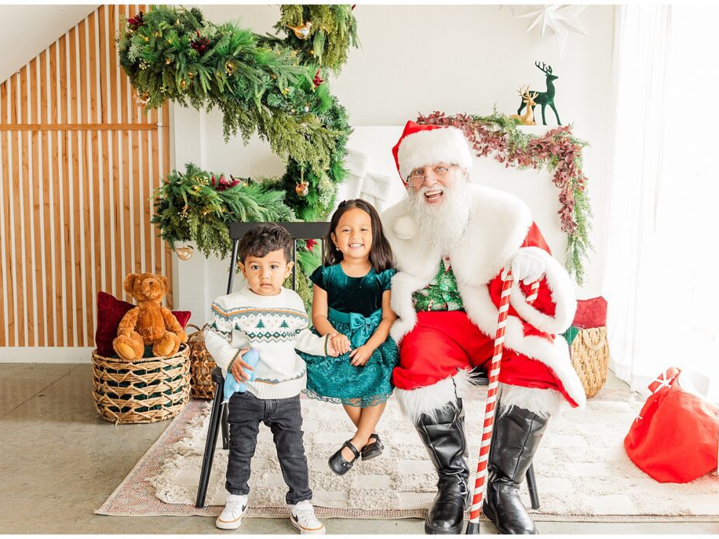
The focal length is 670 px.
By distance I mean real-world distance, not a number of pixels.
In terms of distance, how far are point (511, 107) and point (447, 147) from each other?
6.96 ft

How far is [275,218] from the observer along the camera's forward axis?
11.1 ft

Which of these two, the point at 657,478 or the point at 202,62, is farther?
the point at 202,62

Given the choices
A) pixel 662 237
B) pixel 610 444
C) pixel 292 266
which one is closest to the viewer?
pixel 292 266

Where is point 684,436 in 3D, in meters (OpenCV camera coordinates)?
(1.16, 0.60, 2.38)

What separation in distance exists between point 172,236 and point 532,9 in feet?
8.29

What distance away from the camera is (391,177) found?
13.4ft

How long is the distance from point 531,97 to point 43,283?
3.32 meters

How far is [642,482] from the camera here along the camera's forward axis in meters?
2.37

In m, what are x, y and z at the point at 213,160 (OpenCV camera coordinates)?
(-0.92, -0.69, 4.27)

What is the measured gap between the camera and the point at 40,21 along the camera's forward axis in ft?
12.9

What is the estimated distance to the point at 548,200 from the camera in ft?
13.4

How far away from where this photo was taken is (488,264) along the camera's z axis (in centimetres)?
218

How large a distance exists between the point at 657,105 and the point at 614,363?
1524mm

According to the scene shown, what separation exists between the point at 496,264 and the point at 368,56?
2489 mm

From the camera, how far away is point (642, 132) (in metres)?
3.62

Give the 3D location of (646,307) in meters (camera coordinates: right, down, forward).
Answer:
(1.49, 0.20, 3.47)

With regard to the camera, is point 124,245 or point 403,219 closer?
point 403,219

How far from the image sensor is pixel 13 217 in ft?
14.5

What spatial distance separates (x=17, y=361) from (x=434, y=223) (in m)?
3.39

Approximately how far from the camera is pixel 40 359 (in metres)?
4.45

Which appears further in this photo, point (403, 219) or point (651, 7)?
point (651, 7)

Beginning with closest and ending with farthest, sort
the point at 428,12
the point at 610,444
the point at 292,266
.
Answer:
the point at 292,266, the point at 610,444, the point at 428,12
